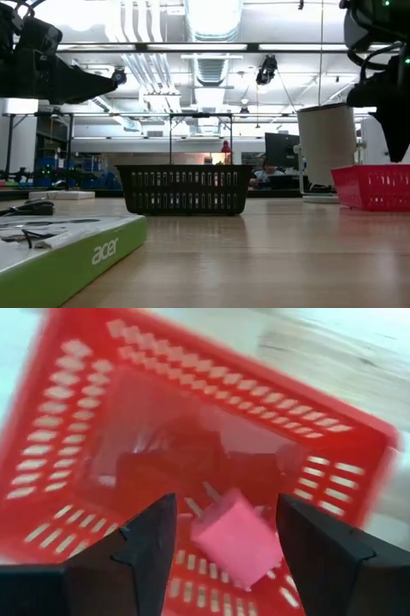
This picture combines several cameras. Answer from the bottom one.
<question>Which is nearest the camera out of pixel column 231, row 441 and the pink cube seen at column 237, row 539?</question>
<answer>The pink cube seen at column 237, row 539 is closer to the camera.</answer>
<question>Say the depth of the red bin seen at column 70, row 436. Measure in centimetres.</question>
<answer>I'd estimate 14.7 centimetres.</answer>
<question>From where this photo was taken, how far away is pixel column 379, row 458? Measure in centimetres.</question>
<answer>Close to 11.9 centimetres.</answer>
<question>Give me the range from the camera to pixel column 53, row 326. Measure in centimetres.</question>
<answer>The depth is 10.7 centimetres.</answer>
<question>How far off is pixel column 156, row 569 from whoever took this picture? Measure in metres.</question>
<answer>The camera is 0.077 metres from pixel column 156, row 569.</answer>
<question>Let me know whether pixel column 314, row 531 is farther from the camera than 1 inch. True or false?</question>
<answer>True</answer>
